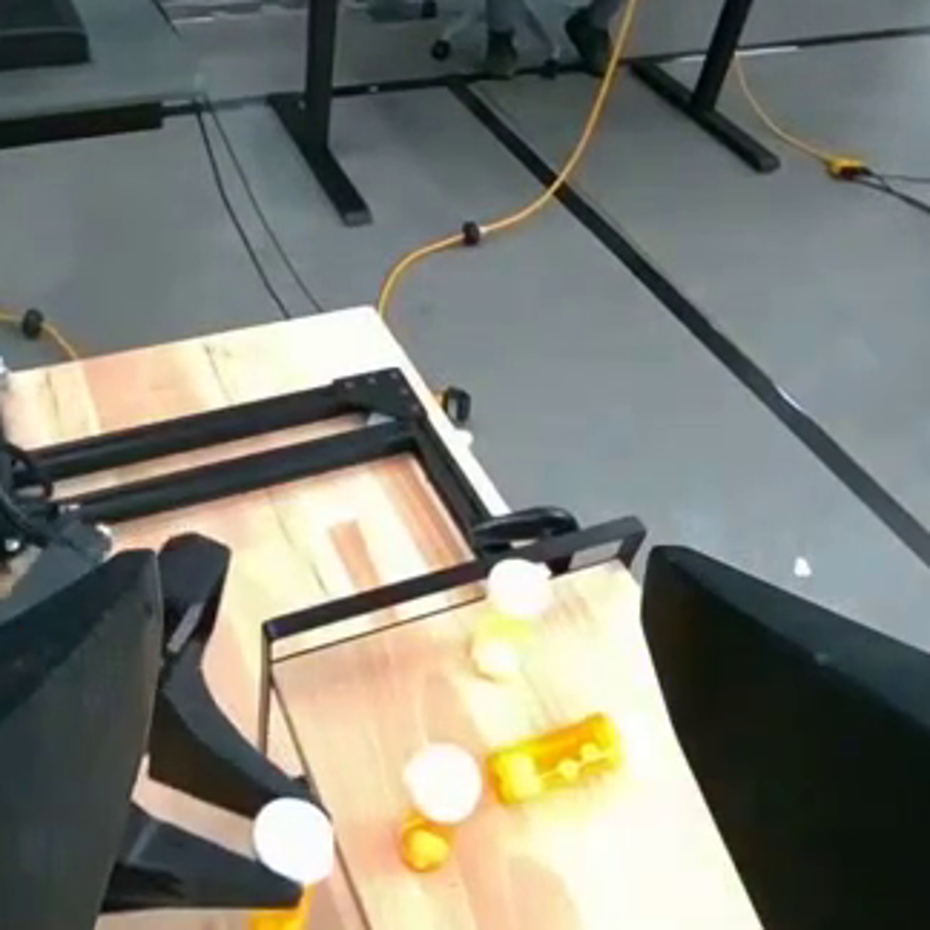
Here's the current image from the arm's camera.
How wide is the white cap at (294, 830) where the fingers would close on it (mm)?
27 millimetres.
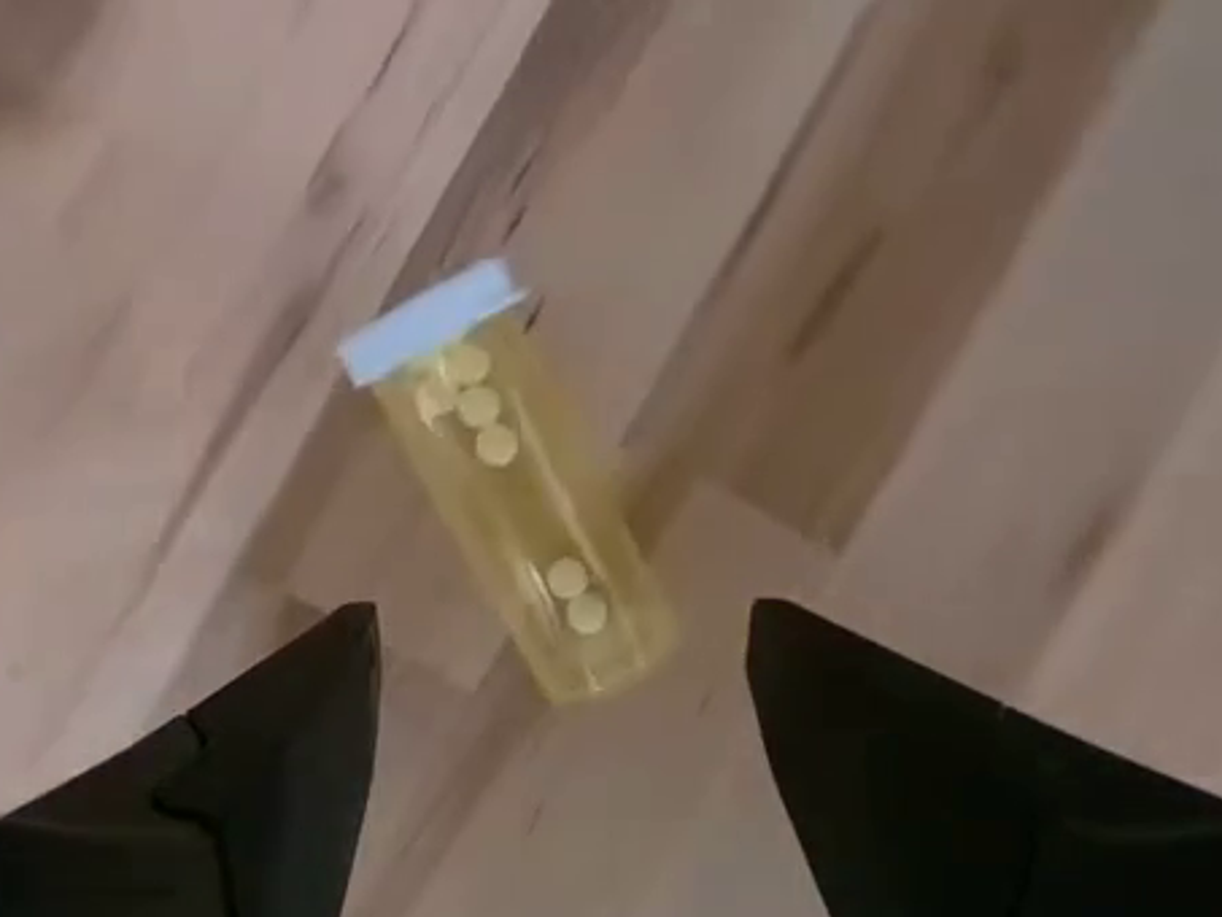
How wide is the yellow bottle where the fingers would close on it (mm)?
25 millimetres.
